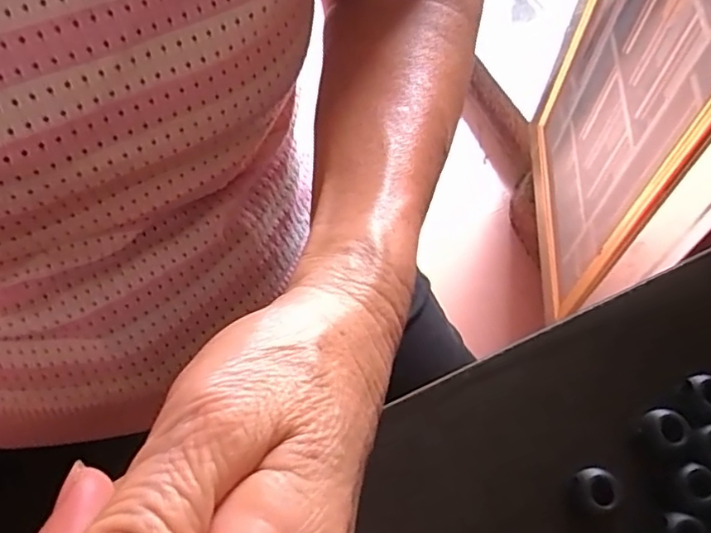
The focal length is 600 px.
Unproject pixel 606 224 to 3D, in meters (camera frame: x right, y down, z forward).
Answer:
(0.298, -0.050, 0.711)

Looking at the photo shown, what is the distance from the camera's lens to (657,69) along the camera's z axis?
2.067 ft

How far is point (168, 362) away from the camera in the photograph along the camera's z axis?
31.3cm

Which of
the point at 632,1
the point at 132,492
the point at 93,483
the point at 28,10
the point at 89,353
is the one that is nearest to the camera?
the point at 132,492

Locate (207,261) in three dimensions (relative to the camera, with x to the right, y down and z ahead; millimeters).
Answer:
(-76, -3, 307)

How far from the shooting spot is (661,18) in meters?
0.64

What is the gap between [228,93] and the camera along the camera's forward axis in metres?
0.24

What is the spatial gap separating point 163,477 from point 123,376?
0.20 m

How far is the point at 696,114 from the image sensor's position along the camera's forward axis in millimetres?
528

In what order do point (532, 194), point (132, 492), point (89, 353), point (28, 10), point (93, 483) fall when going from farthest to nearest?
point (532, 194) > point (89, 353) > point (28, 10) > point (93, 483) > point (132, 492)

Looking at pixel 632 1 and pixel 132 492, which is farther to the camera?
pixel 632 1

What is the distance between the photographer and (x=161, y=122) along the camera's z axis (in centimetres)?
23.2

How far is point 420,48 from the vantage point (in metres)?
0.26

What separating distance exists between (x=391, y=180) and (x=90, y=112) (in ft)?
0.36

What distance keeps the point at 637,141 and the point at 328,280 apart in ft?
1.93

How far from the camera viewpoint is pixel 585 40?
0.85m

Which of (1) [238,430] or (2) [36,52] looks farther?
(2) [36,52]

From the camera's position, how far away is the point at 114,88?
8.41 inches

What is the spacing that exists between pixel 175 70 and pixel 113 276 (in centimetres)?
11.4

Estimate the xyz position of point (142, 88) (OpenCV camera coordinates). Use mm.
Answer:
(-78, -65, 219)

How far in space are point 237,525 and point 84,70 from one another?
0.16 meters

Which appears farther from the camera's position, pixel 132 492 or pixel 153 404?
pixel 153 404

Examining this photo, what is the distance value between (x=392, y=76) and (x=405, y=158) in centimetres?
4.8
